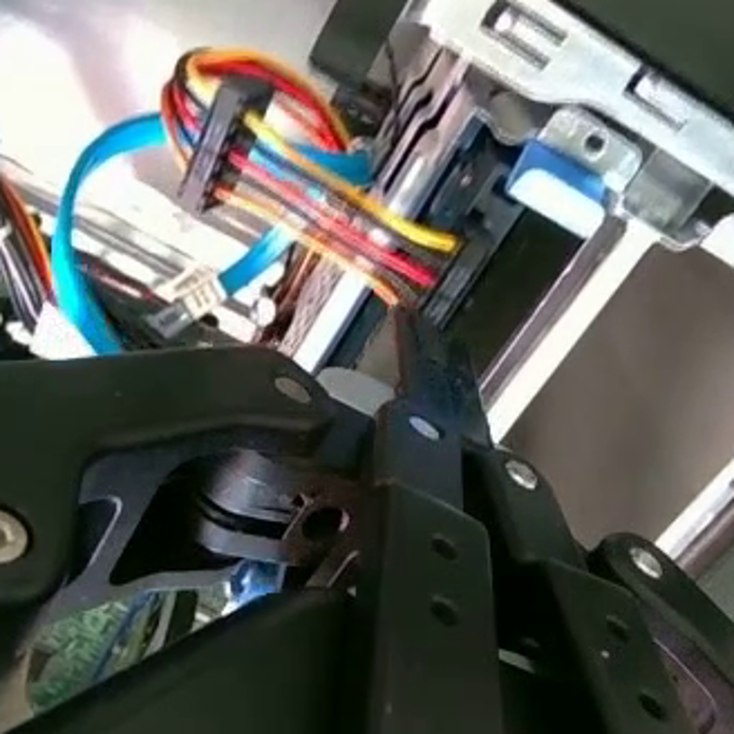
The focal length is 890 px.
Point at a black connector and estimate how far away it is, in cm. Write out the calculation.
Position in the image: (238, 95)
Endpoints: (190, 209), (251, 80)
Apparent size = √((251 - 190)² + (209 - 80)²) = 143 px
Actual size ≈ 2.5 cm
Depth = focal length × actual size / apparent size = 890 × 2.5 / 143 = 15.6 cm
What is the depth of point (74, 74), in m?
0.296
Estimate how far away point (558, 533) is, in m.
0.115
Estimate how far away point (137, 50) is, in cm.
29.2
